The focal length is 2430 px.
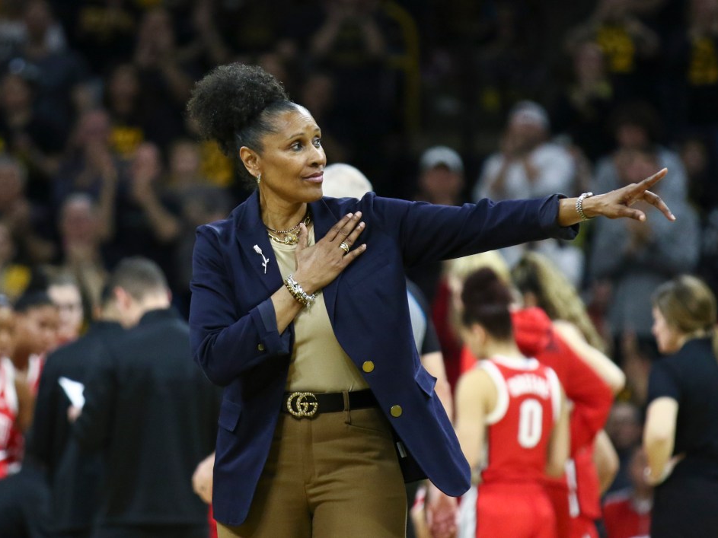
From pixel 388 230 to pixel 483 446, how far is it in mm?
3443

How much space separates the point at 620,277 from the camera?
18.8 meters

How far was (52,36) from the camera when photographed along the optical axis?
23693mm

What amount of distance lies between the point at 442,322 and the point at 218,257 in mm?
8704

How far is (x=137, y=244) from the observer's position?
2056cm

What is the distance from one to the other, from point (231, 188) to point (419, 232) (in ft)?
49.0

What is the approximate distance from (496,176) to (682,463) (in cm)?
897

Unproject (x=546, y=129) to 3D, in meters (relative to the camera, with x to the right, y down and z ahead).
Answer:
(1.57, -1.17, 20.41)

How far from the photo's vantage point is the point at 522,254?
42.4ft

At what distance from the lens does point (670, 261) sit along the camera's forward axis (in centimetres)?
1859

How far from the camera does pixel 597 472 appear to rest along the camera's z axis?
12457mm

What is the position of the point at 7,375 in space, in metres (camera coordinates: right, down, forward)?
(-2.05, 0.62, 14.18)

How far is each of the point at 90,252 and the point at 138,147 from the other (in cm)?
182

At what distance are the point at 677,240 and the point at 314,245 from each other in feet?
39.2

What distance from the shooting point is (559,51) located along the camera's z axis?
25.1 m

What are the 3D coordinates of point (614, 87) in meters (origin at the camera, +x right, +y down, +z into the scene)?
(2.24, -1.59, 21.35)

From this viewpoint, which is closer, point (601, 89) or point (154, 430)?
point (154, 430)

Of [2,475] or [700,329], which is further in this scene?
[2,475]

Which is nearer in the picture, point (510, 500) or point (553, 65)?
point (510, 500)

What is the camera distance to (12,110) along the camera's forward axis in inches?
884

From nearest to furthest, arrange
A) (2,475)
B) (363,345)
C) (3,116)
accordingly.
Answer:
(363,345) < (2,475) < (3,116)

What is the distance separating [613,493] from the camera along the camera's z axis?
54.3ft

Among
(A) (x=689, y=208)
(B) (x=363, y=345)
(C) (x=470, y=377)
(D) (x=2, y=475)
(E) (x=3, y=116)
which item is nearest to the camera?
(B) (x=363, y=345)
